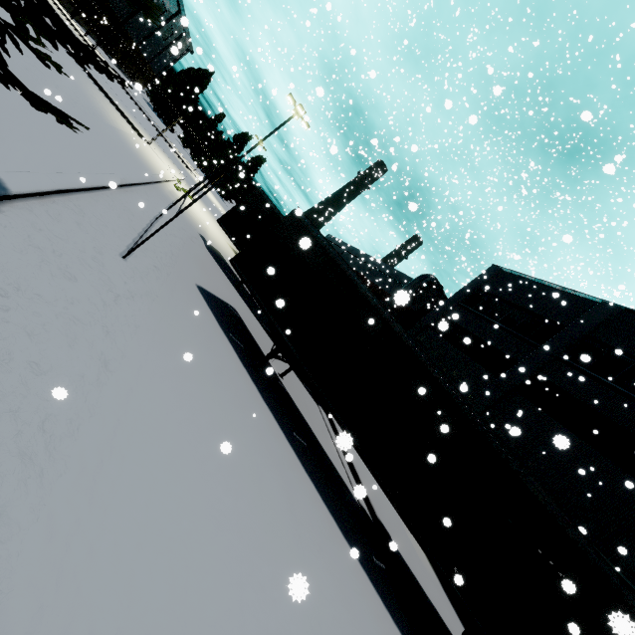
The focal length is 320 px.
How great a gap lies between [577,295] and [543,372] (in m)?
5.84

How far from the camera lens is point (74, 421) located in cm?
328

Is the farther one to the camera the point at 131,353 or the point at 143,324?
the point at 143,324

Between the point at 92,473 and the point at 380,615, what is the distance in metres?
6.48

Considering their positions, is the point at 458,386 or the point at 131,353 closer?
the point at 131,353

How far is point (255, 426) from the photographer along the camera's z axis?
7.16 meters

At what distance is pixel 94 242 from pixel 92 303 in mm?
2015

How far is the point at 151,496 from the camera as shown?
3560 mm

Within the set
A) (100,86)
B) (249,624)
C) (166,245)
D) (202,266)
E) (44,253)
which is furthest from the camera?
(100,86)

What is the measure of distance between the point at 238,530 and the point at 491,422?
1577cm

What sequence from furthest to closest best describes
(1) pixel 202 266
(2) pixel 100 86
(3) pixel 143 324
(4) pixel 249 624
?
(2) pixel 100 86 → (1) pixel 202 266 → (3) pixel 143 324 → (4) pixel 249 624

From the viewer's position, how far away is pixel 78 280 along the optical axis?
15.8ft

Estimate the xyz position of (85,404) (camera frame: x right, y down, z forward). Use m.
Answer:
(-2.59, 0.97, 3.54)

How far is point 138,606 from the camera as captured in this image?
273 cm

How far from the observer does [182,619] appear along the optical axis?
2.97 meters

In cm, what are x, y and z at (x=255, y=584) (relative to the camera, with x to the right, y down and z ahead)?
(-79, 338, 403)

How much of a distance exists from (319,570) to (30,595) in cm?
462

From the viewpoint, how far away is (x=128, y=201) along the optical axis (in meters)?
9.72

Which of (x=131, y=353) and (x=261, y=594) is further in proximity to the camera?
(x=131, y=353)

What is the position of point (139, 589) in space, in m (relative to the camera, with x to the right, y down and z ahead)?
(-1.58, 2.41, 2.82)

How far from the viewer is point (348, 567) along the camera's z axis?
653 centimetres

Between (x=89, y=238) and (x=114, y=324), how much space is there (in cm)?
227

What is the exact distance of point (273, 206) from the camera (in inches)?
630
